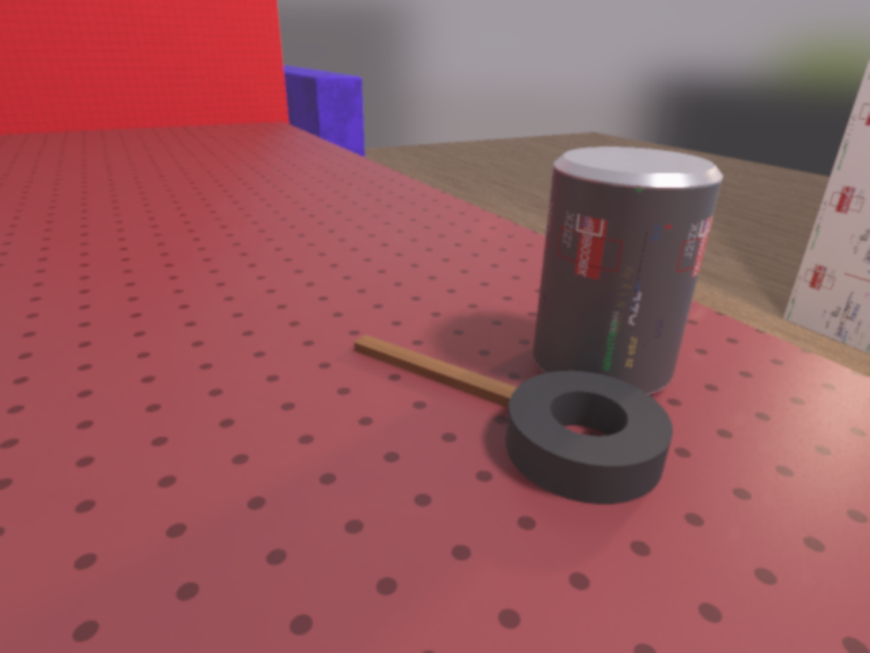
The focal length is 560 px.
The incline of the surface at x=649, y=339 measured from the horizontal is 90°.
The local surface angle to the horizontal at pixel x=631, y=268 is 90°.
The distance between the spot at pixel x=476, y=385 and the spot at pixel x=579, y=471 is 7.9 centimetres.
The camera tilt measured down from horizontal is 27°.
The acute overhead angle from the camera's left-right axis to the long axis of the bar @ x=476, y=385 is 33°.
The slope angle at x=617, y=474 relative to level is 90°.
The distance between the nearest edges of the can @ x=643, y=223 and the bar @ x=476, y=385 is 2.1 centimetres.
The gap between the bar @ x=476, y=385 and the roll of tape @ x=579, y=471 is 0.4 centimetres.
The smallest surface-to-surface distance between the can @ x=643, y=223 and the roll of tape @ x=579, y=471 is 0.5 centimetres.
